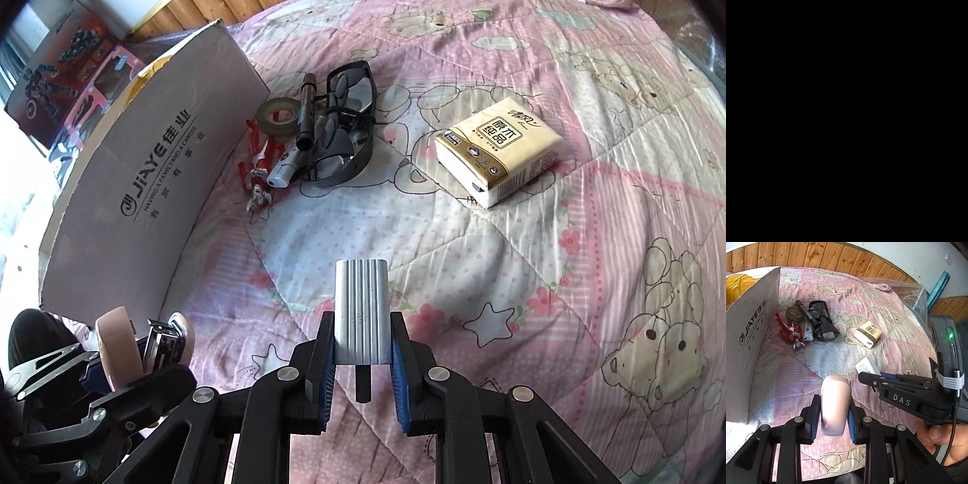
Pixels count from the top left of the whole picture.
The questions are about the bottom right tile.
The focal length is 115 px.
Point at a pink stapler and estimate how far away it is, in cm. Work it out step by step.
Location: (835, 402)
Edges: (821, 405), (849, 405)
Apparent size = 849 - 821 = 28 px
Actual size ~ 2.3 cm
Distance = focal length * actual size / apparent size = 115 * 2.3 / 28 = 9.4 cm
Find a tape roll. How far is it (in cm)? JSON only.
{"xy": [794, 314], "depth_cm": 24.4}
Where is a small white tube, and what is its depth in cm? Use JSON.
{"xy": [808, 333], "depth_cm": 22.1}
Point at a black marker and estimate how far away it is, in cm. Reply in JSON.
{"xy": [805, 314], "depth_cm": 24.5}
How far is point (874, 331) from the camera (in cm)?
27.4
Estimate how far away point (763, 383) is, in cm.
16.9
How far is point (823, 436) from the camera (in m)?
0.157
